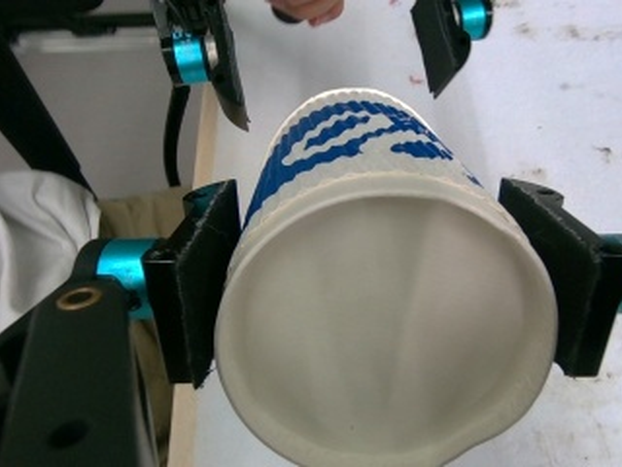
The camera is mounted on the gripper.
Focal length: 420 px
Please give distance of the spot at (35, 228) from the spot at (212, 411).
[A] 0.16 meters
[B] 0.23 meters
B
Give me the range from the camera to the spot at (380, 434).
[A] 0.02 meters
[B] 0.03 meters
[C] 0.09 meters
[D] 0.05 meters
C
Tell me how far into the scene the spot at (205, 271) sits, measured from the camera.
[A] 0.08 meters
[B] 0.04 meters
A
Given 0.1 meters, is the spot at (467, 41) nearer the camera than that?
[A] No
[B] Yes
A
